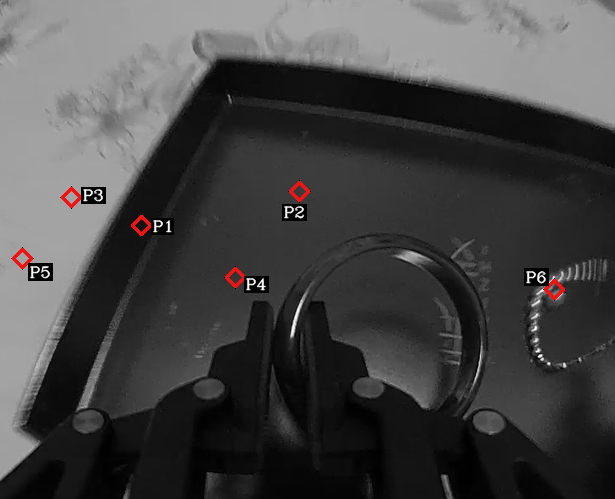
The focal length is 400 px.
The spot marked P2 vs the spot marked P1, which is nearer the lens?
The spot marked P1 is the nearer one.
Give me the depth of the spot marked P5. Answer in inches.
It's about 6.8 inches away.
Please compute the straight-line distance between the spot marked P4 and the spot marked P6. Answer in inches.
About 6.0 inches apart.
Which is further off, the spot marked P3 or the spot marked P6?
The spot marked P3 is deeper.
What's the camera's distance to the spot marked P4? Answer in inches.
About 6.7 inches.
